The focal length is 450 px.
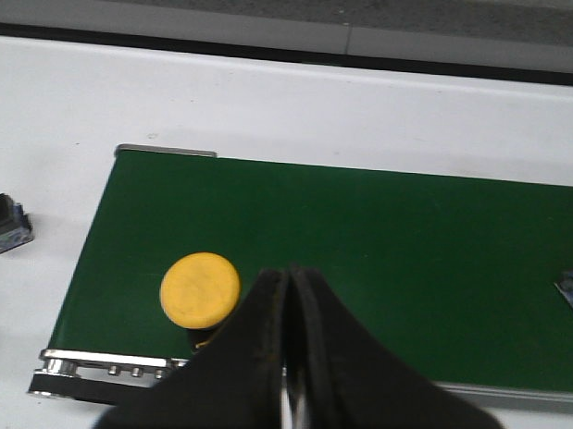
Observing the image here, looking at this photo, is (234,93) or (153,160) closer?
(153,160)

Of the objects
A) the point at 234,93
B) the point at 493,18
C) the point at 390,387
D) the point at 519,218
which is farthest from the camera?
the point at 234,93

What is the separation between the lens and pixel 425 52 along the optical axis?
0.470 m

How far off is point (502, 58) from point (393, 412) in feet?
1.624

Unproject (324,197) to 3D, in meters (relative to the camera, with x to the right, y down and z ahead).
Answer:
(0.028, -0.013, 0.330)

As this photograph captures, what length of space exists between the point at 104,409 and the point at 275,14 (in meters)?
0.365

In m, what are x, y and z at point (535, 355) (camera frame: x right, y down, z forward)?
(0.150, 0.085, 0.280)

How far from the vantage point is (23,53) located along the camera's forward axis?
490 mm

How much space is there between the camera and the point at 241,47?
0.491m

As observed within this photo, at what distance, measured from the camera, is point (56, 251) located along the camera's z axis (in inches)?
15.12

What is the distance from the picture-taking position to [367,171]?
340mm

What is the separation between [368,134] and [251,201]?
171 millimetres

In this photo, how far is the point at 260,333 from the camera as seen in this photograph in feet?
0.277

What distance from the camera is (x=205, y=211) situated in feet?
1.063

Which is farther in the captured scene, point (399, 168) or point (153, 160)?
point (399, 168)

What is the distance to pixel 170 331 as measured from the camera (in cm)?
28.5

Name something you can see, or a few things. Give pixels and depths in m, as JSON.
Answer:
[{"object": "yellow button", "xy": [200, 289], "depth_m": 0.234}]

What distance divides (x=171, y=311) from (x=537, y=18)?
0.400 metres
